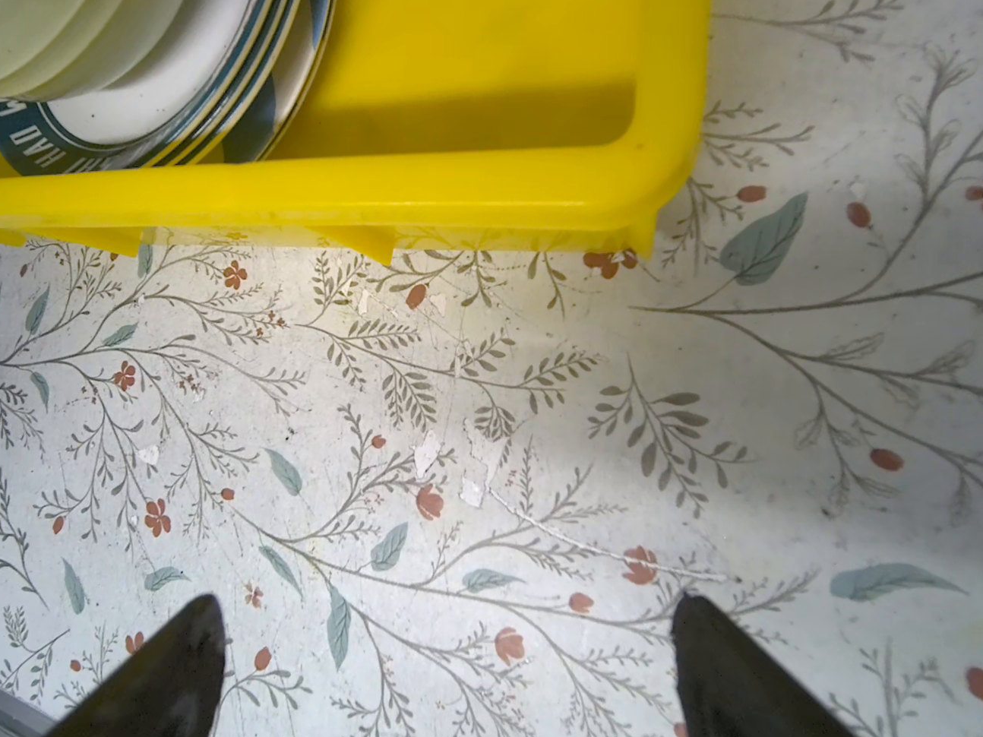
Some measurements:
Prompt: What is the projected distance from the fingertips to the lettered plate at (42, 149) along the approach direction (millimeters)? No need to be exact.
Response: ~191 mm

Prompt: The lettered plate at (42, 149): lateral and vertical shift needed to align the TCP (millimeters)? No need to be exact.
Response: 190 mm to the left, then 52 mm up

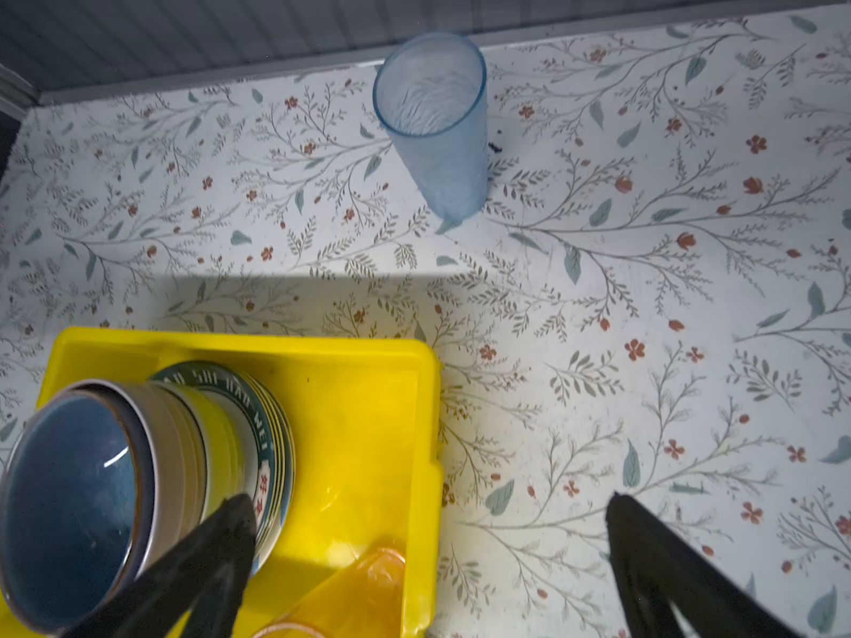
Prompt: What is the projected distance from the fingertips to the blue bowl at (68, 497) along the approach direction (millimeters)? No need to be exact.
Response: ~124 mm

